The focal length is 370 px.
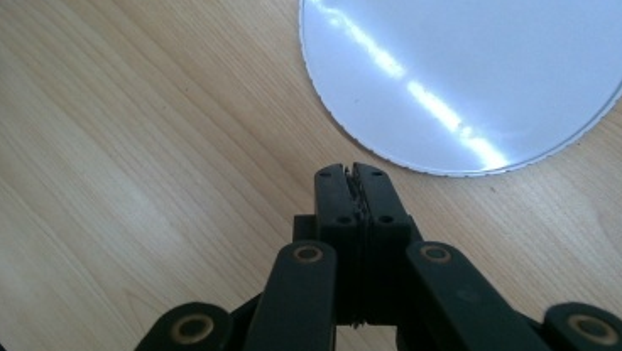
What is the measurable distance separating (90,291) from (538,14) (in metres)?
0.311

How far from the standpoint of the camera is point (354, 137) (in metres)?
0.198

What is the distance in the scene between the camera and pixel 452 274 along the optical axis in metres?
0.066

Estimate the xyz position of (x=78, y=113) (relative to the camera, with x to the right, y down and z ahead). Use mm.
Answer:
(-151, -40, 239)

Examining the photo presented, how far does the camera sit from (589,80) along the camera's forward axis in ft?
0.578

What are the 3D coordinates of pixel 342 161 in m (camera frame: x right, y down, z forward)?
(0.018, -0.008, 0.210)

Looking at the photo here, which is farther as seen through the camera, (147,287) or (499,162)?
(147,287)

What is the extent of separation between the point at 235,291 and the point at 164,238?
0.056m

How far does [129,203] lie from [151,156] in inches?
1.35

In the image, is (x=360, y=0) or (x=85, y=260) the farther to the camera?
(x=85, y=260)

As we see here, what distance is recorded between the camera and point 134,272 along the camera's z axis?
23.7 cm

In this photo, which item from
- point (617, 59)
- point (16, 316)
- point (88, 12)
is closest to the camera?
point (617, 59)

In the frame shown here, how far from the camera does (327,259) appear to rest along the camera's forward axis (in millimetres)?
72

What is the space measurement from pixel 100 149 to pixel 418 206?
201 millimetres

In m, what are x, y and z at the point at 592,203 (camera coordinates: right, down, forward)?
(0.147, 0.015, 0.188)

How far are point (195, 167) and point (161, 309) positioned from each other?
9.4 centimetres

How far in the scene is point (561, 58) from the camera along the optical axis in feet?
0.587

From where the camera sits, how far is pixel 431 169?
0.188 meters

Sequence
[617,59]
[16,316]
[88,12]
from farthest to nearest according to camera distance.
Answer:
[16,316]
[88,12]
[617,59]

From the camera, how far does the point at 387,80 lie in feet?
0.639

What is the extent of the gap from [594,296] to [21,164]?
357 millimetres

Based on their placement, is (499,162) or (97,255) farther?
(97,255)

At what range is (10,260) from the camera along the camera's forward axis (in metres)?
0.253
